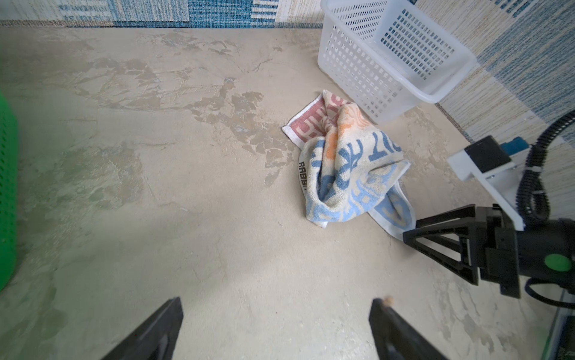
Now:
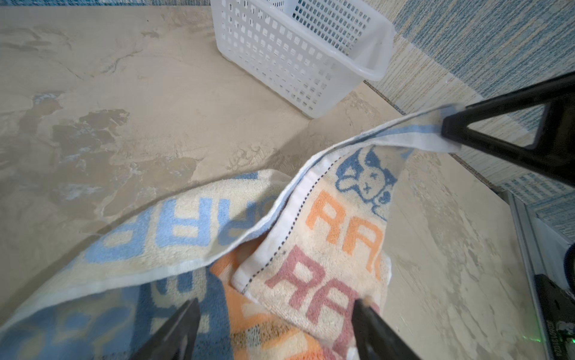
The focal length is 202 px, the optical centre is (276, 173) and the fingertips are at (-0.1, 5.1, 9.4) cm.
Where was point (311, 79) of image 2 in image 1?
[381, 94]
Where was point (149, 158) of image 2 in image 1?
[271, 122]
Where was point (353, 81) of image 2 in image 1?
[412, 101]
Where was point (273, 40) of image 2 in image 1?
[359, 63]
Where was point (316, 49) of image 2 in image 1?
[389, 75]
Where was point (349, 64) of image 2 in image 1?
[411, 89]
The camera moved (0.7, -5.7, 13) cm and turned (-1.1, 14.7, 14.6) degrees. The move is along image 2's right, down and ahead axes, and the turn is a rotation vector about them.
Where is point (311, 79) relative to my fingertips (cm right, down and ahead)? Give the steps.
Same point in image 1: (381, 94)
Lens distortion: small
Without the rotation = (381, 94) rotated by (1.1, -14.7, -14.6) degrees = (302, 80)
Parallax in x = 302 - 311 = -9 px, too small to triangulate
Depth by eye ≈ 26.1 cm
Right of the camera ≈ 4.6 cm
Down from the camera ≈ -11.4 cm
Offset = (right, down, depth) - fingertips = (4.6, -11.4, 26.1) - (-0.1, 5.1, 9.4) = (4.7, -16.5, 16.7) cm
Would the fingertips close on that exact spot? no
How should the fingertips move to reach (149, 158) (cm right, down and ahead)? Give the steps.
Same point in image 1: (271, 122)
Lens distortion: small
Without the rotation = (271, 122) rotated by (1.1, -14.7, -14.6) degrees = (204, 125)
Parallax in x = 204 - 149 = 55 px
Pixels from centre = 204 - 276 = -72 px
Depth = (focal length × move right - pixels from centre × move ahead) / parallax = (202 × 0.7 - (-72) × 13) / 55 = (141.4 - (-936)) / 55 = 1077.4 / 55 = 19.6 cm
Right of the camera = (x - centre x) × depth / focal length = (149 - 276) × 19.6 / 202 = -12.3 cm
Down from the camera = (y - centre y) × depth / focal length = (158 - 173) × 19.6 / 202 = -1.5 cm
Offset = (right, down, depth) - fingertips = (-12.3, -1.5, 19.6) - (-0.1, 5.1, 9.4) = (-12.2, -6.6, 10.2) cm
Would the fingertips close on that exact spot? no
